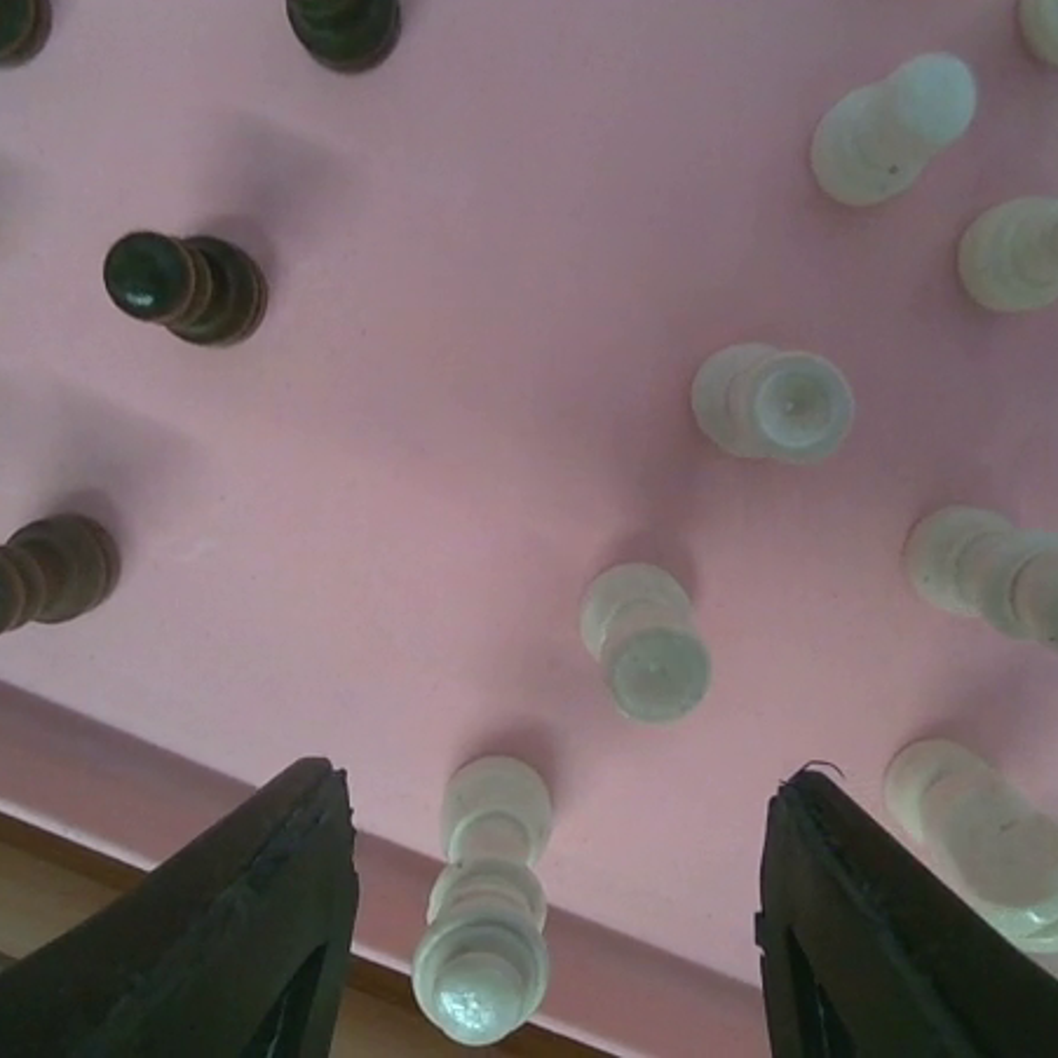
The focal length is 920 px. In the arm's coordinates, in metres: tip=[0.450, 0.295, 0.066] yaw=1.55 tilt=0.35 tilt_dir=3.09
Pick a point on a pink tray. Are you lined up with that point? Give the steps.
Pink tray: at (512, 226)
Going straight down, the gripper lands at: (565, 682)
Offset right in the image: about -0.008 m
Offset up in the image: about 0.069 m
Image right, in the arm's axes = (cos(yaw), sin(yaw)) = (cos(1.55), sin(1.55)) = (0.021, 1.000)
Image up, in the arm's axes = (-sin(yaw), cos(yaw)) = (-1.000, 0.021)
Move = offset right * image right + offset up * image up = -0.008 * (0.021, 1.000) + 0.069 * (-1.000, 0.021) = (-0.069, -0.007) m
Goal = tip + move = (0.450, 0.295) + (-0.069, -0.007) = (0.381, 0.288) m
Distance to move = sqrt((-0.069)^2 + (-0.007)^2) = 0.069 m
Lined up (within 0.02 m)? 0.069 >= 0.02, so no
